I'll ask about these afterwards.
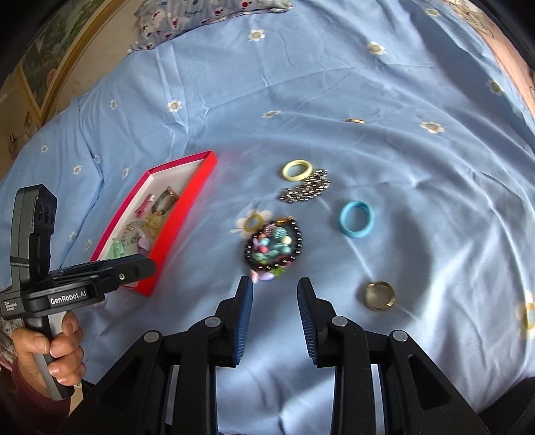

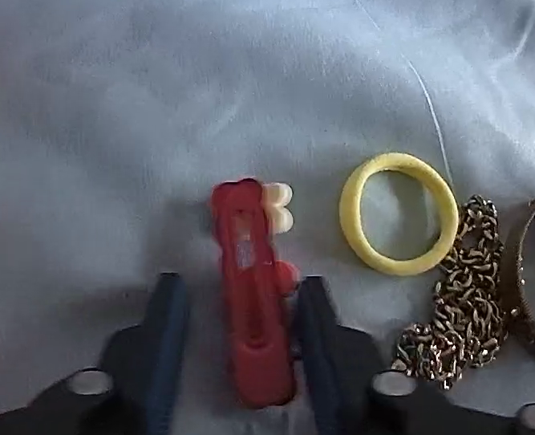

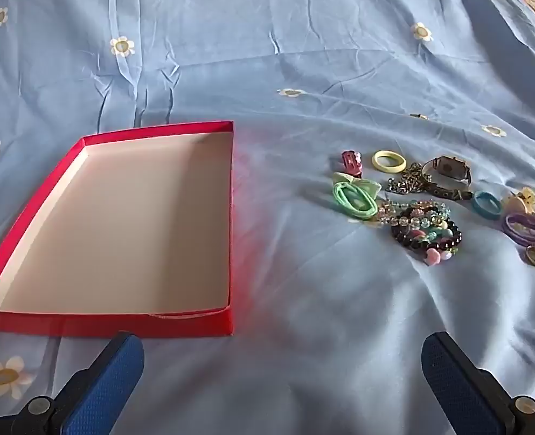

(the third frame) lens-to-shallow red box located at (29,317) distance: 6.9 inches
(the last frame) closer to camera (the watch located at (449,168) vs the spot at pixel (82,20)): The watch located at (449,168)
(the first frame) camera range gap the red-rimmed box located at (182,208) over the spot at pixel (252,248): 3.3 inches
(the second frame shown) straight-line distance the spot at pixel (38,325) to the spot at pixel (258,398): 2.2 inches
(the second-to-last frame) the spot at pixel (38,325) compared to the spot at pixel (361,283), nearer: The spot at pixel (38,325)
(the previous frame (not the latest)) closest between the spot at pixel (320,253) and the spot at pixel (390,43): The spot at pixel (320,253)
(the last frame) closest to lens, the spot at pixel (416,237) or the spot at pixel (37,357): The spot at pixel (37,357)
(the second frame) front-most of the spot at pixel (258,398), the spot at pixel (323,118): The spot at pixel (258,398)
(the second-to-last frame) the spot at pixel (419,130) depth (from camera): 6.0 inches
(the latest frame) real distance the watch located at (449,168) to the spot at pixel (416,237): 5.4 inches
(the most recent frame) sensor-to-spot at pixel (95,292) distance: 9.0 inches
